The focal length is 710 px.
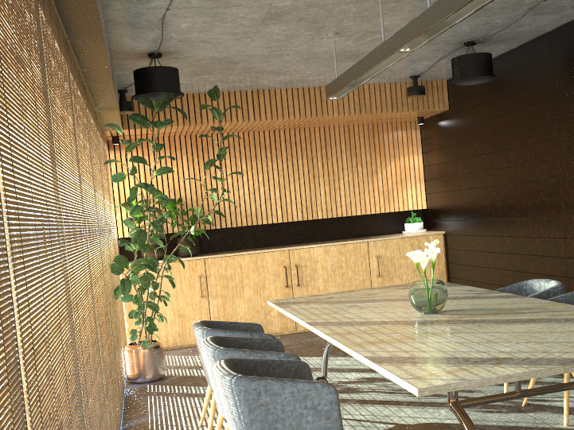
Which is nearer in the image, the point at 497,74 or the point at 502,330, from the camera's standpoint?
the point at 502,330

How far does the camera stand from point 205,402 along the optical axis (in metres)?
6.03

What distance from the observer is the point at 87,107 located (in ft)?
21.1

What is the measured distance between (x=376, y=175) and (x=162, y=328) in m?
4.11

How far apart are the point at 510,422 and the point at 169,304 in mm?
5757

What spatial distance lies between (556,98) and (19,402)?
7124mm

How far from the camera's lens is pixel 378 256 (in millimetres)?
10626

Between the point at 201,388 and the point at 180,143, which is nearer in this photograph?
the point at 201,388

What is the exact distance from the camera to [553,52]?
7.67m

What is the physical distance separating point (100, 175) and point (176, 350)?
341 cm

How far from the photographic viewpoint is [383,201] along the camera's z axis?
37.0 ft

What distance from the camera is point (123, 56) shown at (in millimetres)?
7206

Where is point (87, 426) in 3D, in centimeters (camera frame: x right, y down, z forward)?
(-99, 105, 348)

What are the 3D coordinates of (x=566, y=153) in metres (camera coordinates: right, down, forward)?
(3.02, -0.66, 7.58)

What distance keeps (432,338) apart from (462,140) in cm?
619

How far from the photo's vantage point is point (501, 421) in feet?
17.7

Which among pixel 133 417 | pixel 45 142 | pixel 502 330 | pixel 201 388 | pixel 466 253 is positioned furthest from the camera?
pixel 466 253

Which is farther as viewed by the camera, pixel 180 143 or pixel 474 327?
pixel 180 143

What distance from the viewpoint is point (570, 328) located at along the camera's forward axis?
4.17 metres

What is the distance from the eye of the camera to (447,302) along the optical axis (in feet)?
18.7

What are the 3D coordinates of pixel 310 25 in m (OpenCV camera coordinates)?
(0.22, -1.76, 6.63)

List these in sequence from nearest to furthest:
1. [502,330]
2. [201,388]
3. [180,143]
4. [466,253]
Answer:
[502,330] < [201,388] < [466,253] < [180,143]

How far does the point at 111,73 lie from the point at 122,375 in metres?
3.21
